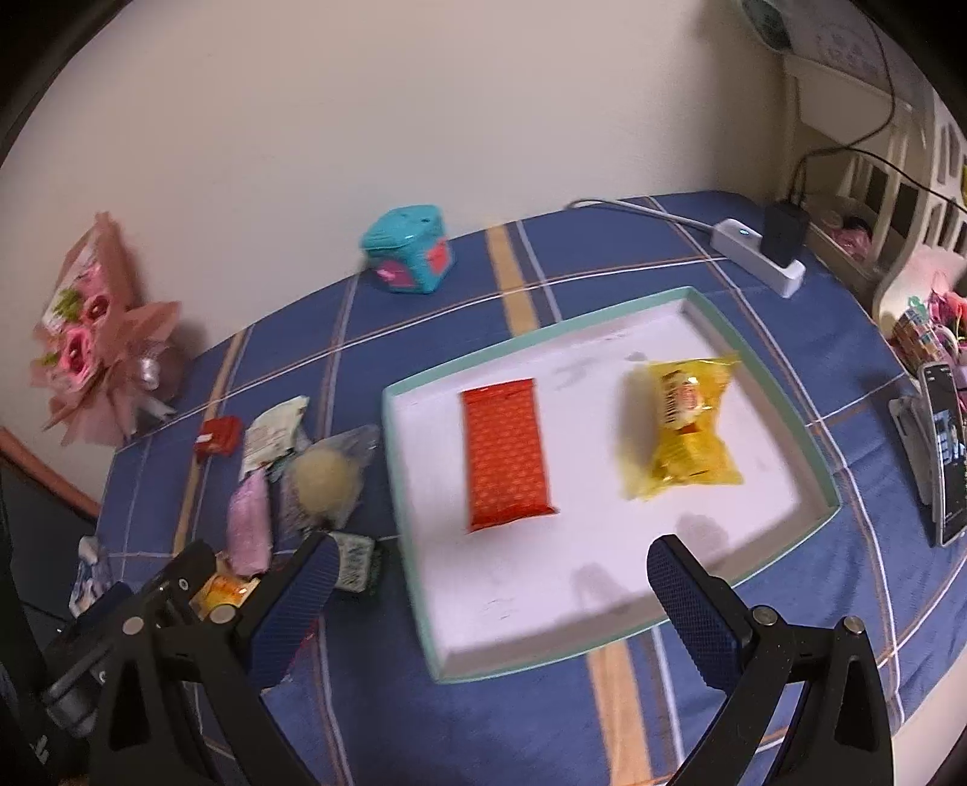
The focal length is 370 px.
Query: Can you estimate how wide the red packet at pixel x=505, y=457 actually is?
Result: Approximately 5.5 cm.
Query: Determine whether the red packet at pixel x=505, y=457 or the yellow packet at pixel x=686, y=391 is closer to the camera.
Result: The yellow packet is nearer.
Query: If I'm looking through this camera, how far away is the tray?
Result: Roughly 22.4 cm from the viewpoint.
